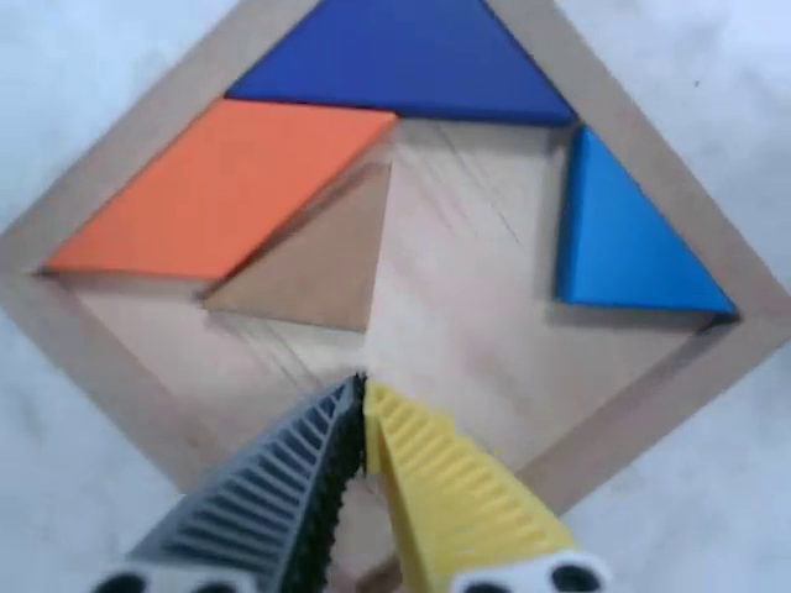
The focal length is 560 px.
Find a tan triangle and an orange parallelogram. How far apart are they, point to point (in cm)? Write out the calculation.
Tan triangle: at (314, 255), depth: about 11.9 cm
Orange parallelogram: at (223, 185), depth: about 11.5 cm
Offset across the image: about 2.3 cm
Depth offset = 11.9 - 11.5 = 0.4 cm
Total distance = sqrt(offset across the image^2 + depth offset^2) = sqrt(2.3^2 + 0.4^2) = 2.3 cm
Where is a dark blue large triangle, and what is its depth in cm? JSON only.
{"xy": [402, 54], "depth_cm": 11.1}
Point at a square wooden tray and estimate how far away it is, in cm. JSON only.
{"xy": [119, 372], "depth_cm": 12.1}
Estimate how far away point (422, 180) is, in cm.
12.1
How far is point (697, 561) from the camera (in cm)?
13.2
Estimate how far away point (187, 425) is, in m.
0.125
